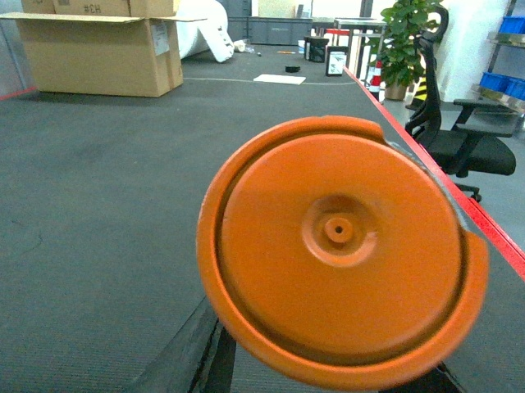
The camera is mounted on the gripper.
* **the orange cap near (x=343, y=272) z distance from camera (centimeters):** 6.6
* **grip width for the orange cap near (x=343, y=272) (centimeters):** 5.1
